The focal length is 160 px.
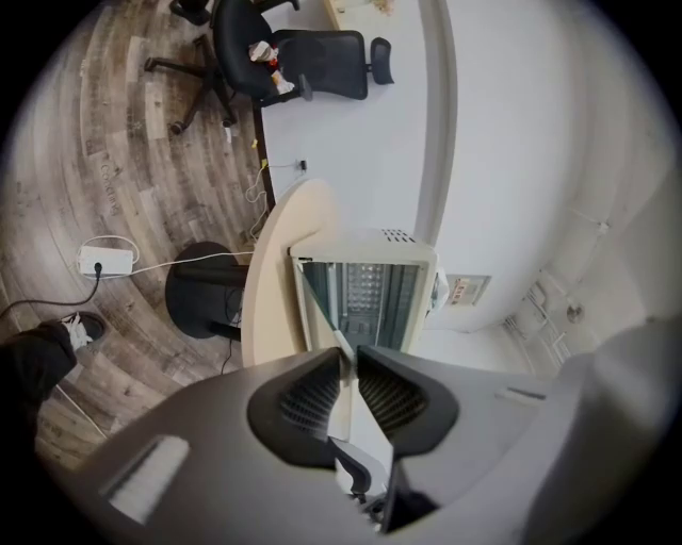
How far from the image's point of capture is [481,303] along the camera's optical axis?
1525mm

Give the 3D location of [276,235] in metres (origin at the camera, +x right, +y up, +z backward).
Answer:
(-0.114, 0.060, -0.257)

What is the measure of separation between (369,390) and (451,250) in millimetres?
1447

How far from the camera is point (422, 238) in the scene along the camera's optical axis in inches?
51.70

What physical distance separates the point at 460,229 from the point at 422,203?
369mm

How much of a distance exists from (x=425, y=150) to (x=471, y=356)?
7.188ft

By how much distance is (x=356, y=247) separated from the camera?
0.844 feet

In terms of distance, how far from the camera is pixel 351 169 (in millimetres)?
1062

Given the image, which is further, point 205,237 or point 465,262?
point 465,262

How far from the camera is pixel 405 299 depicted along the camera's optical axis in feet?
1.033

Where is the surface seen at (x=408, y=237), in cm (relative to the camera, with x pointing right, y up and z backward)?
(13.1, 6.8, -30.8)

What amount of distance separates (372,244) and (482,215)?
130.8 centimetres

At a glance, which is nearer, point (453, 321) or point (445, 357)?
point (445, 357)

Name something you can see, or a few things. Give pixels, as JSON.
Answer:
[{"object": "bar", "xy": [345, 351]}]

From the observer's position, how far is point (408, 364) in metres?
0.075

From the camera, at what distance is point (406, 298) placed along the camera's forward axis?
31.2 centimetres

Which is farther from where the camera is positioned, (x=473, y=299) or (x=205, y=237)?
(x=473, y=299)

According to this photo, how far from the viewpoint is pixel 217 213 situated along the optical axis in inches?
31.42
